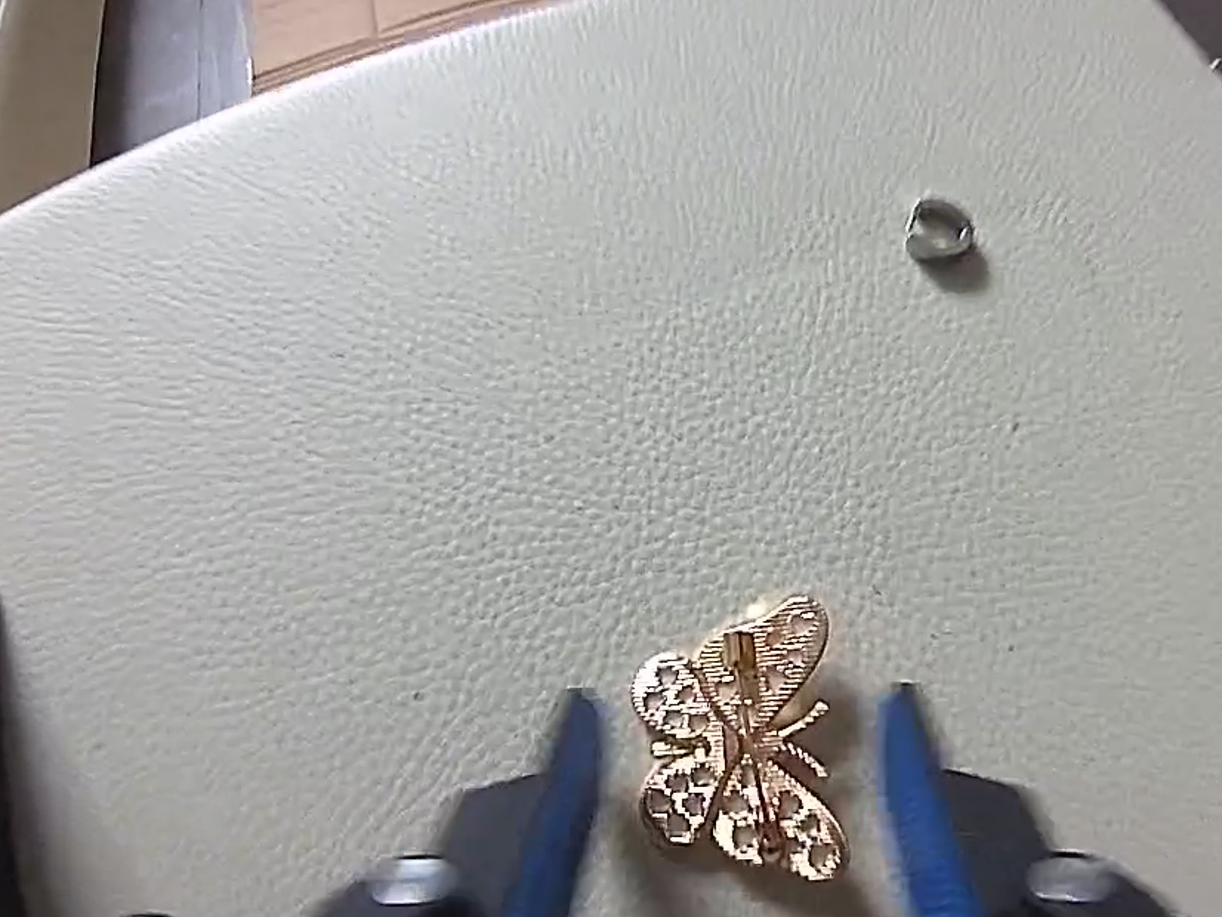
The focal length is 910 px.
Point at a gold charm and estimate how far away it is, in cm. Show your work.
Pixel: (731, 765)
Edges: (727, 626), (745, 862)
Span in the image = sqrt((745 - 727)^2 + (862 - 626)^2) = 237 px
True span: about 3.5 cm
Depth = focal length * true span / span in the image = 910 * 3.5 / 237 = 13.4 cm
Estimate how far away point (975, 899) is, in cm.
7.6
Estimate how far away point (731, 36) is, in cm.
17.8
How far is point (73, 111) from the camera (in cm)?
52.9
